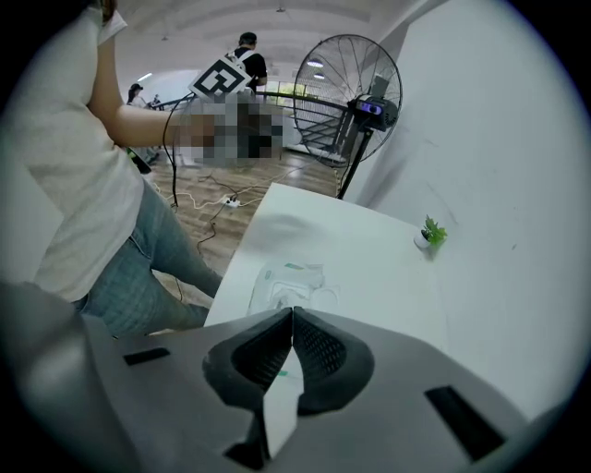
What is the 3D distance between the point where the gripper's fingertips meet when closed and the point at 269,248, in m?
0.197

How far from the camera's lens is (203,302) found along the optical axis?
812 millimetres

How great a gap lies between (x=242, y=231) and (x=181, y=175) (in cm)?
150.0

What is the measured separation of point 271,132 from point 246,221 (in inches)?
45.61

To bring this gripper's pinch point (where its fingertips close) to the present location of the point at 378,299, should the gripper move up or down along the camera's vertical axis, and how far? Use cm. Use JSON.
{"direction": "down", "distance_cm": 7.3}

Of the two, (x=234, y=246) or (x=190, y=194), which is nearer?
(x=234, y=246)

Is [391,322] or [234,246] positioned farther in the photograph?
[234,246]

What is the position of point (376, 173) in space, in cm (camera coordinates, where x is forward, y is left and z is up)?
(88.4, -59.0, 50.1)

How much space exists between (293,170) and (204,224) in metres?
1.429

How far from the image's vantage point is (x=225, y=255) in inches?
41.18

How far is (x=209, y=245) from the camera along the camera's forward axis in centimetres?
106.6

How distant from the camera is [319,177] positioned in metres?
1.929

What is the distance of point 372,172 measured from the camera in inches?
37.23

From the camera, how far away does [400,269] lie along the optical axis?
316 millimetres

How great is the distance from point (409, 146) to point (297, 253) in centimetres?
82.7

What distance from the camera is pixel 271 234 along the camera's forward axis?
1.040ft

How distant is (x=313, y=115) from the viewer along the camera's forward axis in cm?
196.7

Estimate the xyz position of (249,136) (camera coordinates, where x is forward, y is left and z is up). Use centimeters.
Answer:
(19.1, 7.6, 17.2)

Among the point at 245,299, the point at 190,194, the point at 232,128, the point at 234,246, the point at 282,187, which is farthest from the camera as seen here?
the point at 190,194

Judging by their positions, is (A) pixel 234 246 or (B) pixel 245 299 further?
(A) pixel 234 246

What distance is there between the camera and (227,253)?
1.057 m

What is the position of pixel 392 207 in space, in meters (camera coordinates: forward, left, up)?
(0.639, -0.510, 0.179)

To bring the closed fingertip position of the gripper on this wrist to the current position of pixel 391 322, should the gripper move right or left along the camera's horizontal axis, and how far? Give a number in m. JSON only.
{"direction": "right", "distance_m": 0.207}

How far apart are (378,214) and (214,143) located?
48.3cm

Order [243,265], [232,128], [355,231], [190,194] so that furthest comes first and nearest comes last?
[190,194] → [355,231] → [243,265] → [232,128]

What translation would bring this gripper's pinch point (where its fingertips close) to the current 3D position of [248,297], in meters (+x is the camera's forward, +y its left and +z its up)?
(0.124, 0.076, -0.047)

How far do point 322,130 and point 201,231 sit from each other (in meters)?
2.630
